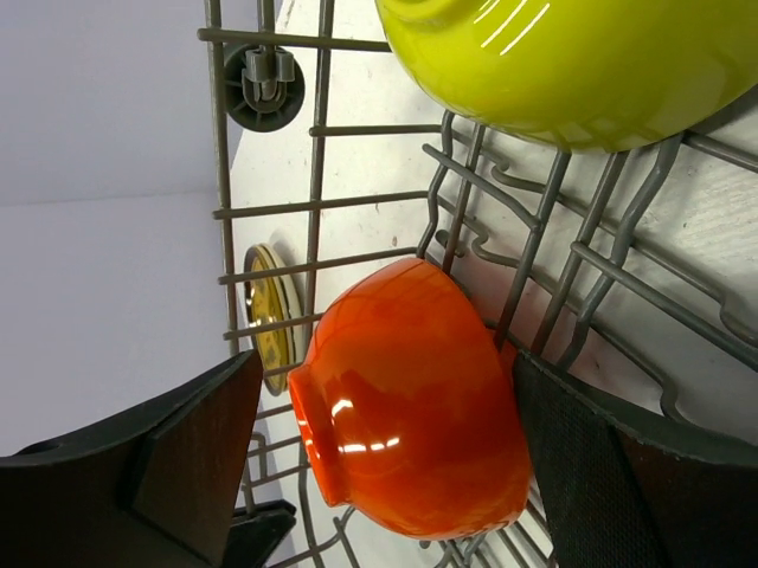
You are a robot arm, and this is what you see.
| grip width for the glossy orange bowl at pixel (400, 389) | 63 mm |
| farther from lens, the dish rack at pixel (503, 188) or the yellow-green bowl at pixel (609, 76) | the dish rack |
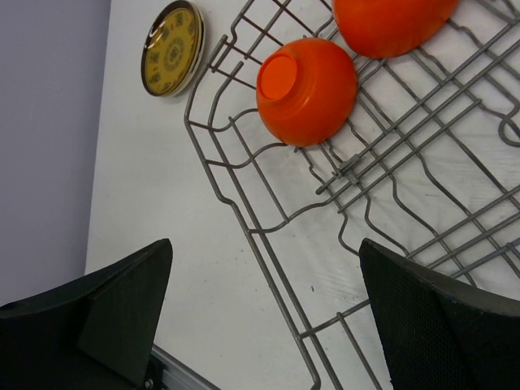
| grip width for the orange bowl at pixel (307, 80) | 99 mm |
